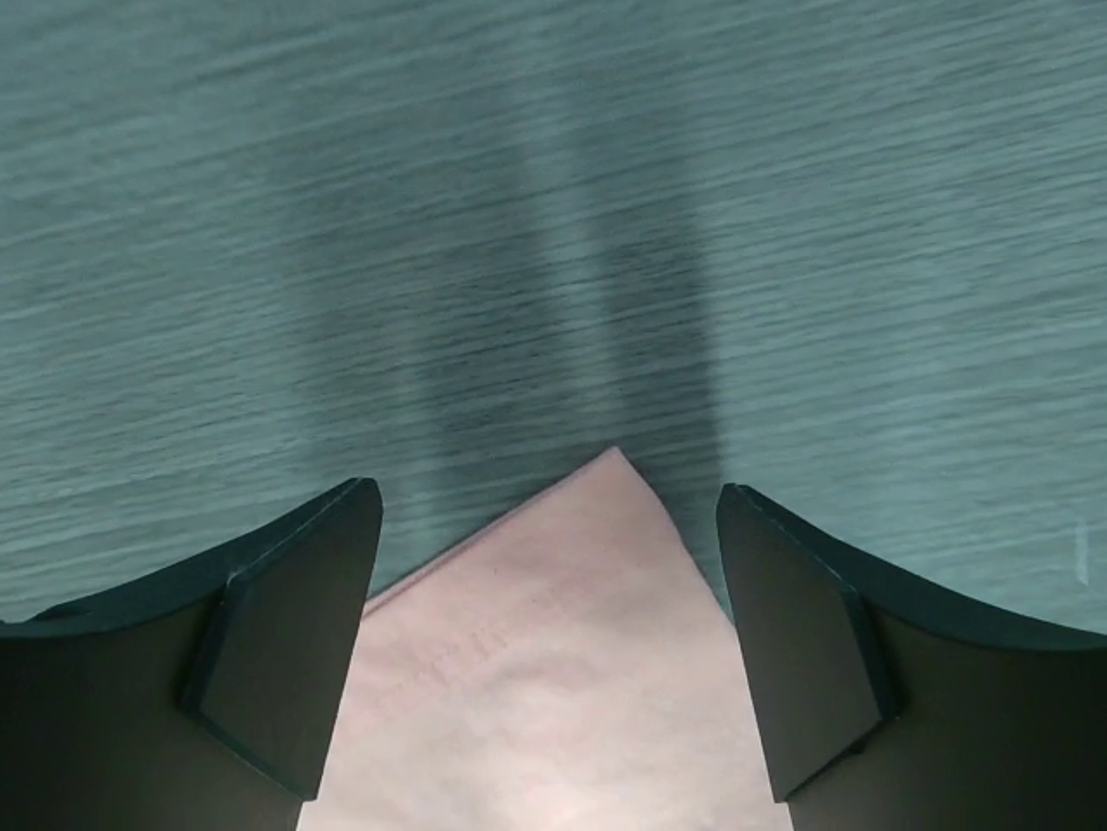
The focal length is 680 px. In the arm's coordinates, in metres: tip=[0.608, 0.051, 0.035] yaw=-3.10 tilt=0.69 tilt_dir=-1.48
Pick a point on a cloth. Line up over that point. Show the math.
Cloth: at (554, 695)
Spot straight below the gripper: (546, 479)
Gap right in the picture ≈ 0.002 m
Gap up in the picture ≈ -0.060 m
Picture right, in the arm's axes = (cos(yaw), sin(yaw)) = (cos(-3.10), sin(-3.10)) = (-0.999, -0.042)
Picture up, in the arm's axes = (-sin(yaw), cos(yaw)) = (0.042, -0.999)
Move = gap right · picture right + gap up · picture up = 0.002 · (-0.999, -0.042) + (-0.060) · (0.042, -0.999) = (-0.005, 0.060) m
Target = tip + move = (0.608, 0.051) + (-0.005, 0.060) = (0.603, 0.111) m
Distance to move = √((-0.005)² + 0.060²) = 0.060 m
Lined up to begin with (within 0.02 m)? 0.060 ≥ 0.02, so no
